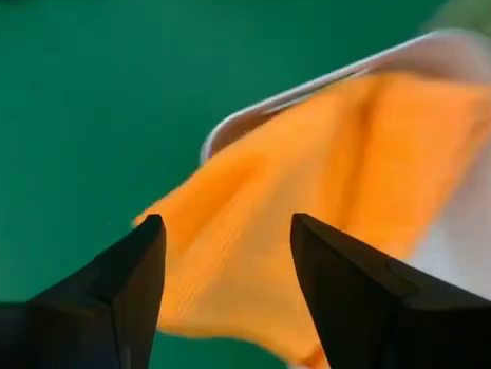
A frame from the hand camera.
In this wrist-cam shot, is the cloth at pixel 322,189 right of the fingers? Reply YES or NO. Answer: YES
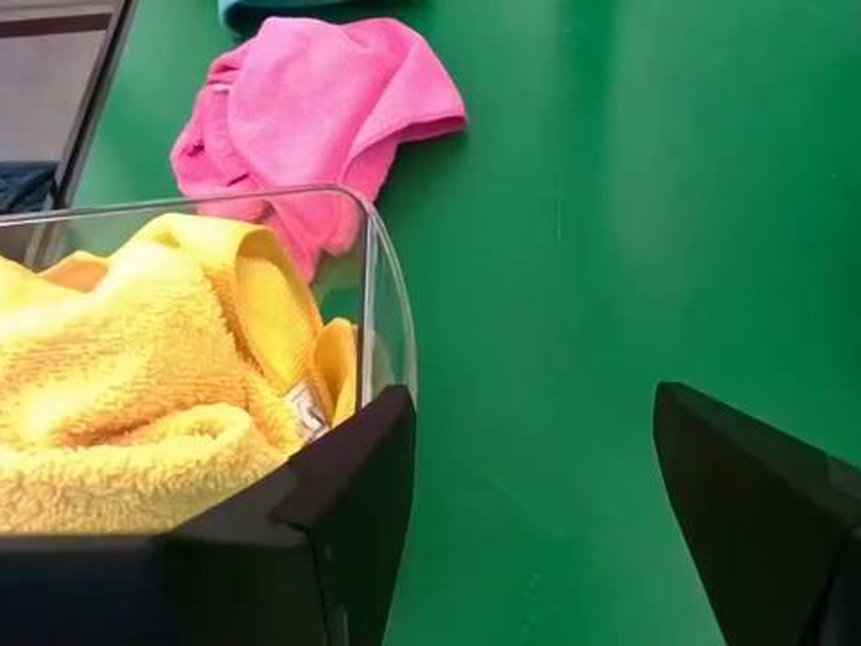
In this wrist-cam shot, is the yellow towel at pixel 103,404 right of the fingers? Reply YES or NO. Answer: NO
